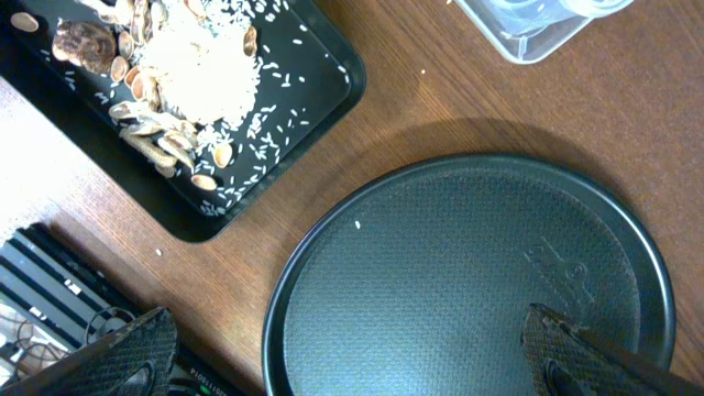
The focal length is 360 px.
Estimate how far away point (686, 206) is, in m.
0.315
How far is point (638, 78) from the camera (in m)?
0.291
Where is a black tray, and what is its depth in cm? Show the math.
Position in the image: (475, 235)
Endpoints: (282, 275), (667, 275)
Size in pixels = 667 - 282 = 385 px
Physical size ≈ 33.6 cm
Distance = focal length · physical size / size in pixels = 360 · 33.6 / 385 = 31.4 cm
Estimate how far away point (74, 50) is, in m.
0.260
